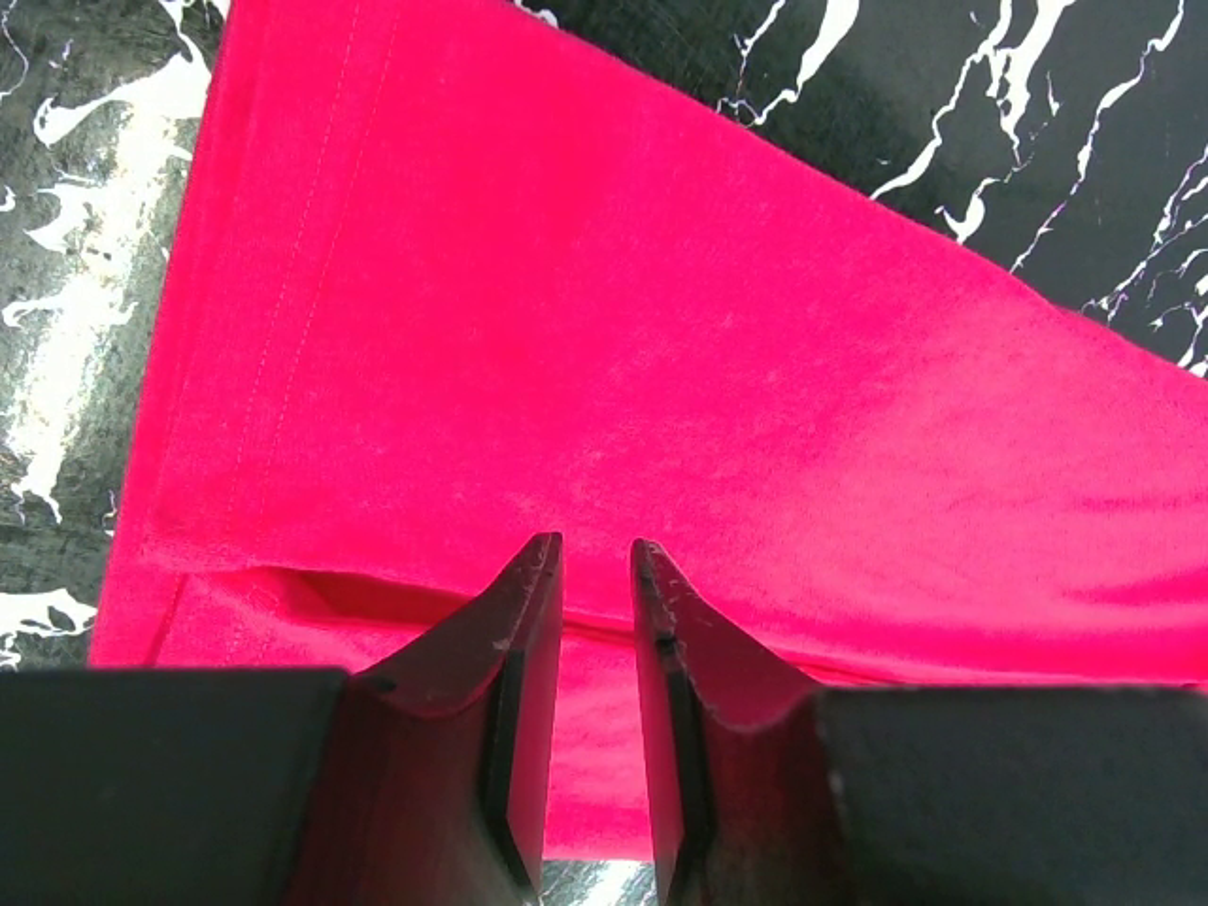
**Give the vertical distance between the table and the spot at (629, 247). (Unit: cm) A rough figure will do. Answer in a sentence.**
It's 0 centimeters up.

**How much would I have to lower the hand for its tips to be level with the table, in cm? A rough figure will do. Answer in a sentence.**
I'd estimate 5 centimeters.

